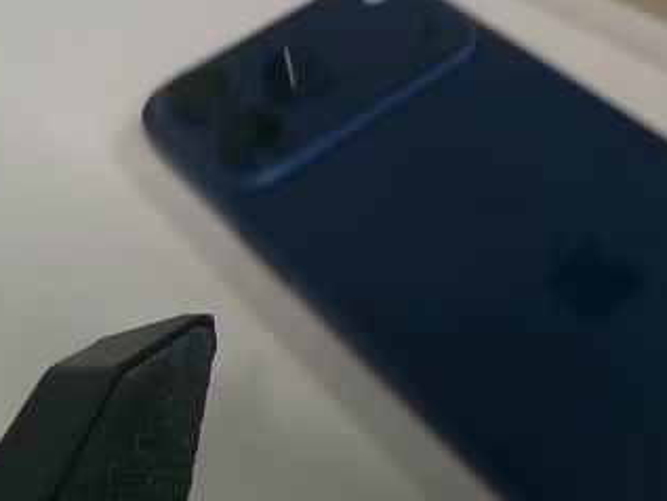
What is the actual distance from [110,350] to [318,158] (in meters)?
0.087

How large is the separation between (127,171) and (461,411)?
0.103 m

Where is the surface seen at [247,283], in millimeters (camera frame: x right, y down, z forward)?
(-16, 7, 164)

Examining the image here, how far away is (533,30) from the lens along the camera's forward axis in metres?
0.200

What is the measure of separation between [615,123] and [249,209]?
0.074m

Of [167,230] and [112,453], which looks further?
[167,230]

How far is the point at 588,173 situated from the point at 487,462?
6.4 centimetres

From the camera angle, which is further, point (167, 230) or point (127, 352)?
point (167, 230)

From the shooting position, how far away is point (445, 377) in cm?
12.8

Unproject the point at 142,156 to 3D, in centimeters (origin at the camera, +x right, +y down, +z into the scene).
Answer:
(-4.3, -2.1, 19.3)

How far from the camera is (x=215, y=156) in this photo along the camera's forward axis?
0.169 meters

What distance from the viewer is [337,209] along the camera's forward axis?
0.513 ft

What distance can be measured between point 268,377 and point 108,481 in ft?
0.252

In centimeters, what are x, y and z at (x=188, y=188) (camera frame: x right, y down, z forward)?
(-3.1, -1.3, 18.4)

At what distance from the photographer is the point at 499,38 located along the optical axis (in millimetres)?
181

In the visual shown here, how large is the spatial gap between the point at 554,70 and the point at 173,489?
0.403 feet

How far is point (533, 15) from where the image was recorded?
20.3cm

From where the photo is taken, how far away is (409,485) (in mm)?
129

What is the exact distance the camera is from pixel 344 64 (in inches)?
7.15

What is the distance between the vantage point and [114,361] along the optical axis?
81 mm
